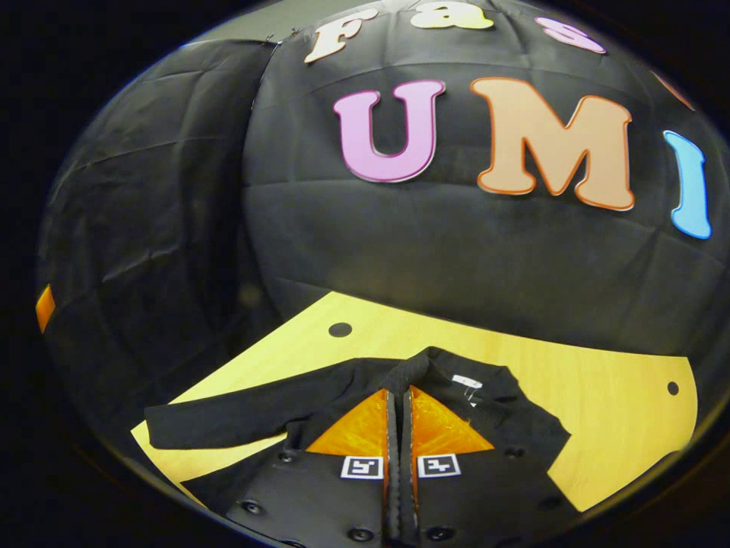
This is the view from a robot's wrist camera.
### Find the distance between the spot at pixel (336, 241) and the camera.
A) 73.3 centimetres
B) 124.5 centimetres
A

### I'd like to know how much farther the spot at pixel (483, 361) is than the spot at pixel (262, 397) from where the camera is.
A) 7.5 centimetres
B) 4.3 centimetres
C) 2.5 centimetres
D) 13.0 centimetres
A

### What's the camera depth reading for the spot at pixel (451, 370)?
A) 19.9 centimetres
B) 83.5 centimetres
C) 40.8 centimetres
C

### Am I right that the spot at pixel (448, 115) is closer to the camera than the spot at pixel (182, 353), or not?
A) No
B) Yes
B

